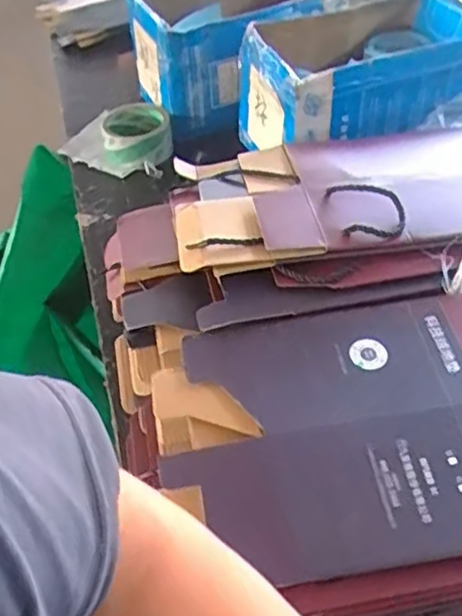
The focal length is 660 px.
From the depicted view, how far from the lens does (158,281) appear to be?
582 mm

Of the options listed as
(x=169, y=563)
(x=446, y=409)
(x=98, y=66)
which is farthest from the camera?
(x=98, y=66)

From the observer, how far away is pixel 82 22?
1090 mm

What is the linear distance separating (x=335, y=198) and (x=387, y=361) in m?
0.159

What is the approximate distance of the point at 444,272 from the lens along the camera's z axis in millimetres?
525

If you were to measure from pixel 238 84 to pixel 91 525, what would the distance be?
0.656 metres

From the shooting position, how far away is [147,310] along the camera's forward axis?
57.1 centimetres

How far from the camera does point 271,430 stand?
0.452m

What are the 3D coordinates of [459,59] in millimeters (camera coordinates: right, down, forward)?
(259, -282, 761)

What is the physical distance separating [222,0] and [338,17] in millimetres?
172

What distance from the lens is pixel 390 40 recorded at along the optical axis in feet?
2.771

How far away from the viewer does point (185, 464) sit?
1.445 feet

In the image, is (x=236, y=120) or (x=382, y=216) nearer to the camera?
(x=382, y=216)

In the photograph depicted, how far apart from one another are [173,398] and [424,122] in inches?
20.08

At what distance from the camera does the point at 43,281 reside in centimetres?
96.4

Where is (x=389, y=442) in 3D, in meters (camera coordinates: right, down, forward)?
(0.104, 0.089, 0.436)

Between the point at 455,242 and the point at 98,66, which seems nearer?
the point at 455,242

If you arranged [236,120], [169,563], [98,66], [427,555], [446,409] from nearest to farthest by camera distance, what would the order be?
[169,563], [427,555], [446,409], [236,120], [98,66]

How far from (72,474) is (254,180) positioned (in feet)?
1.319

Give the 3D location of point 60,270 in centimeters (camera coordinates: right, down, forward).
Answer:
(-25.0, -5.5, 96.1)

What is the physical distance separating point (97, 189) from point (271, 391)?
0.439 metres

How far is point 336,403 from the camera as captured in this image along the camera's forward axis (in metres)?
0.458

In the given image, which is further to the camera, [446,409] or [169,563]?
[446,409]
